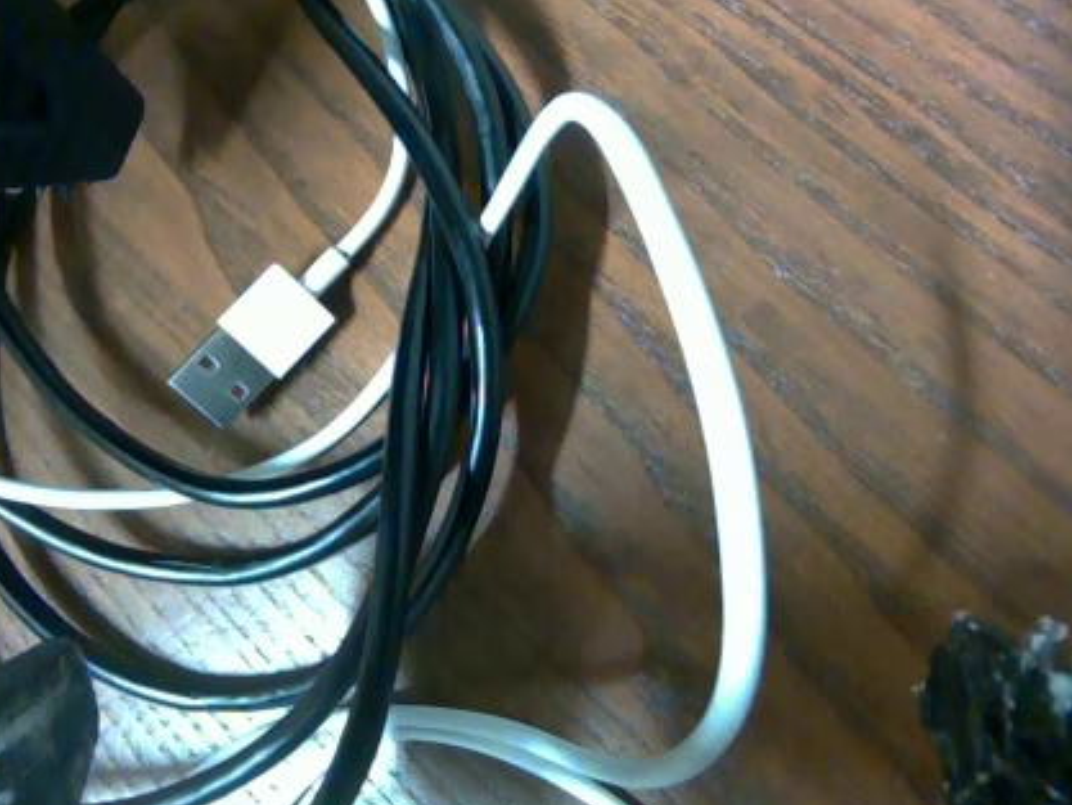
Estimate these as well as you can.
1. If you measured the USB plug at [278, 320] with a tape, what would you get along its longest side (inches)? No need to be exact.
roughly 1 inch
